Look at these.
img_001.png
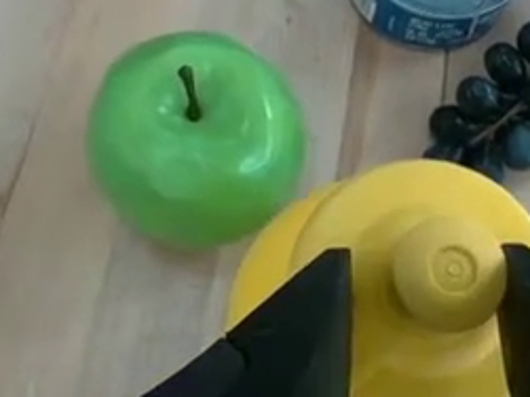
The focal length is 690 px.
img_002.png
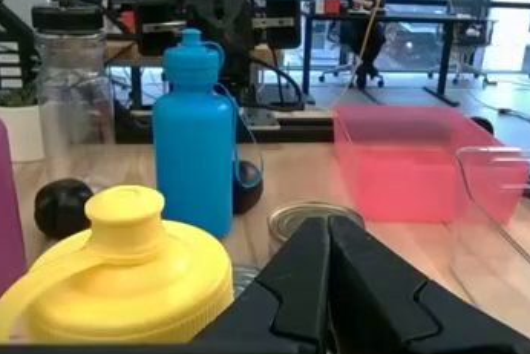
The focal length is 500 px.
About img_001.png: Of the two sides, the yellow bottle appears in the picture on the right.
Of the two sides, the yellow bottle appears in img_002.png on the left.
